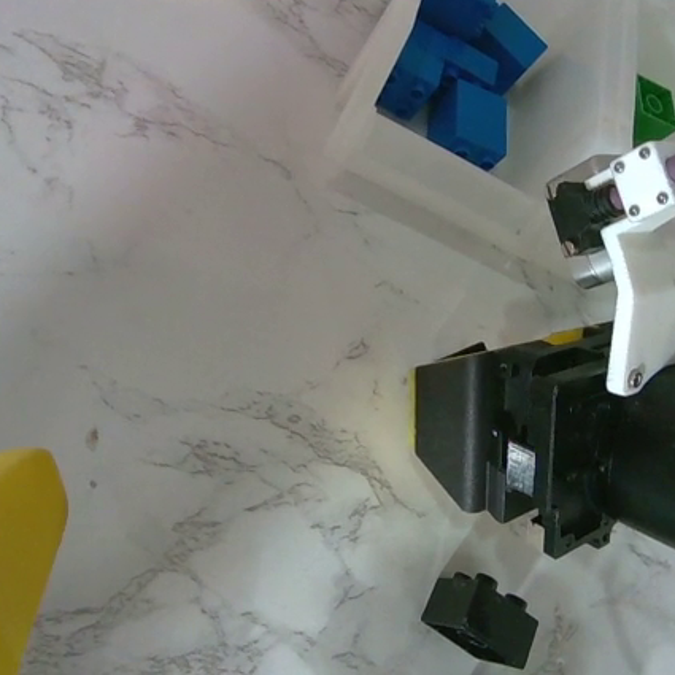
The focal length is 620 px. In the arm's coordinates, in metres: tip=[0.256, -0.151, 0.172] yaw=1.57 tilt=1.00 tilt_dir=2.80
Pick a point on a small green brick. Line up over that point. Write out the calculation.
Small green brick: pixel (653, 102)
Where the gripper would land: (172, 520)
Error right in the picture ~ 0.254 m
Error up in the picture ~ 0.256 m
Picture right, in the arm's axes = (cos(yaw), sin(yaw)) = (cos(1.57), sin(1.57)) = (0.001, 1.000)
Picture up, in the arm's axes = (-sin(yaw), cos(yaw)) = (-1.000, 0.001)
Move = error right * picture right + error up * picture up = 0.254 * (0.001, 1.000) + 0.256 * (-1.000, 0.001) = (-0.256, 0.254) m
New position = tip + move = (0.256, -0.151) + (-0.256, 0.254) = (0.000, 0.103) m
Length of the move = sqrt((-0.256)**2 + 0.254**2) = 0.361 m
Lined up to begin with (within 0.02 m)? 0.361 >= 0.02, so no
